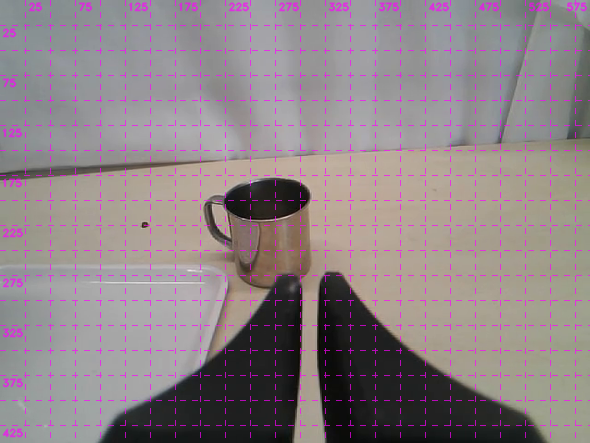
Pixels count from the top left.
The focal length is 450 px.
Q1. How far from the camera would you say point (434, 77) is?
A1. Maybe 25.5 inches.

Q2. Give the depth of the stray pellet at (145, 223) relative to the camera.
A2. It's roughly 21.8 inches from the lens.

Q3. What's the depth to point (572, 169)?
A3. Somewhere near 24.7 inches.

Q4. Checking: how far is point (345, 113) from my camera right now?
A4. Roughly 26.3 inches.

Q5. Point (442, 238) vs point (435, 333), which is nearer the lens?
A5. The closer one is point (435, 333).

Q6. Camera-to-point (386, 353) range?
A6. 3.0 inches.

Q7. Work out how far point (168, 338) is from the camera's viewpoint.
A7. It's 15.1 inches away.

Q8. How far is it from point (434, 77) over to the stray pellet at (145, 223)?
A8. That's roughly 17.3 inches.

